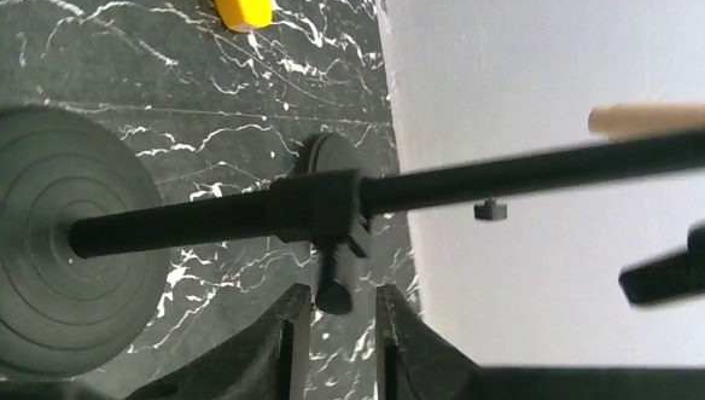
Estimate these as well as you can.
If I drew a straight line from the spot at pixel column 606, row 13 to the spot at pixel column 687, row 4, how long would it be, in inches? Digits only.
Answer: 3.1
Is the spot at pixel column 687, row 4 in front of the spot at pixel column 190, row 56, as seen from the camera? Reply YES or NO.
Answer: NO
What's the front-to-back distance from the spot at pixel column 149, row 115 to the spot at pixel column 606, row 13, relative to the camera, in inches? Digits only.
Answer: 11.3
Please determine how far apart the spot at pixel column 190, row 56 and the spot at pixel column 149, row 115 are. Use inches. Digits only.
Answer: 2.2
